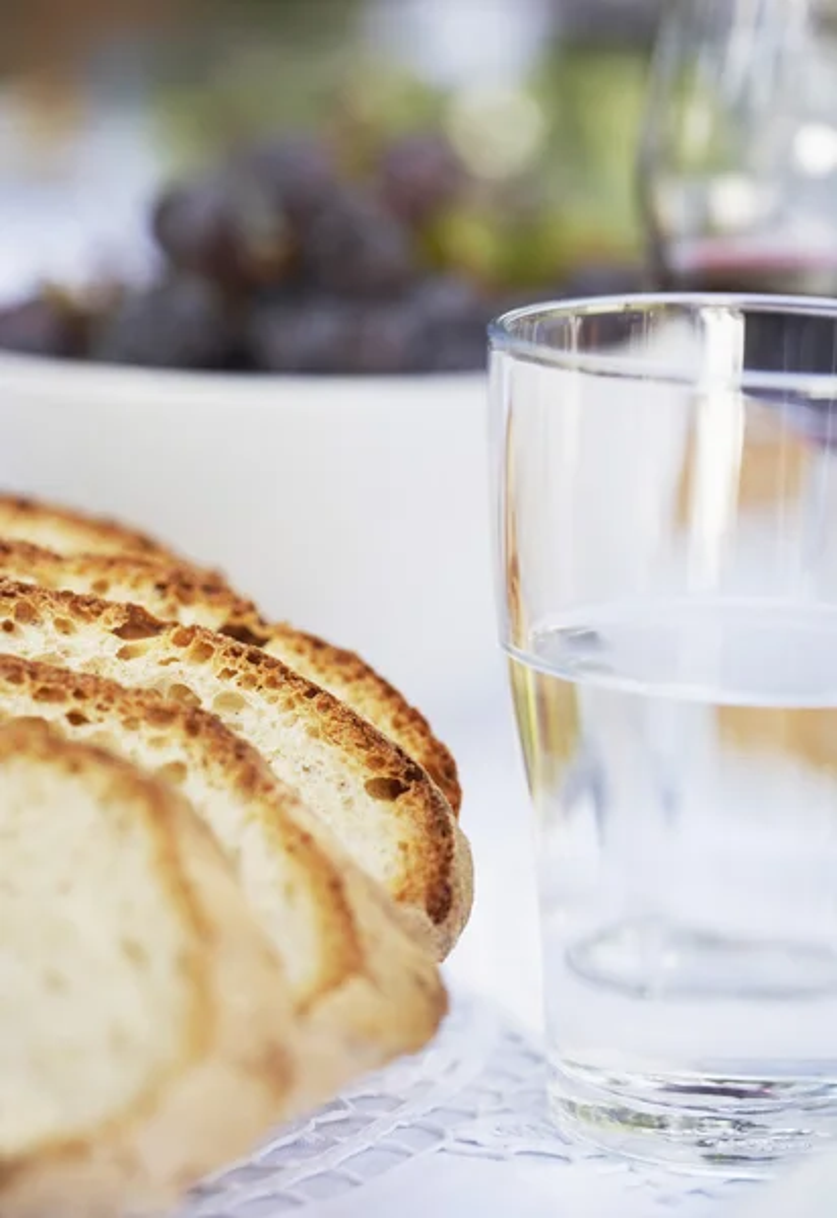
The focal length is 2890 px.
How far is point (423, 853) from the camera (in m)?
0.328
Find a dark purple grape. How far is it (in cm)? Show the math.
Position in the image: (169, 327)
Opposite edges: (94, 335), (234, 321)
Size in pixels = √((234 - 94)² + (335 - 321)²) = 141 px
Physical size ≈ 2.3 cm
Depth = focal length × physical size / size in pixels = 2890 × 2.3 / 141 = 47.1 cm
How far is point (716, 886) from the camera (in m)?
0.332
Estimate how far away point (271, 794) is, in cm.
31.5
